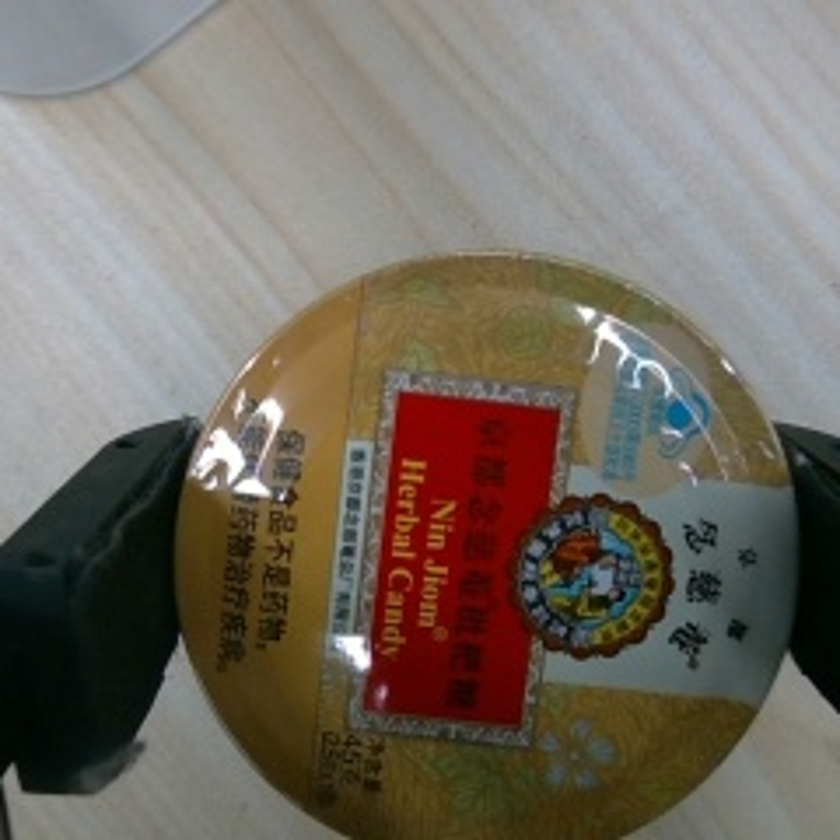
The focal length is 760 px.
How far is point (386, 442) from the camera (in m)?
0.068
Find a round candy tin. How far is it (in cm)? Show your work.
Position in the image: (488, 516)
Endpoints: (180, 546), (792, 546)
Size in the image = 792 - 180 = 612 px
Real size: about 5.7 cm
Depth = focal length * real size / size in the image = 760 * 5.7 / 612 = 7.1 cm
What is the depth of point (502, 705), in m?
0.071
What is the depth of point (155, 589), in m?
0.074
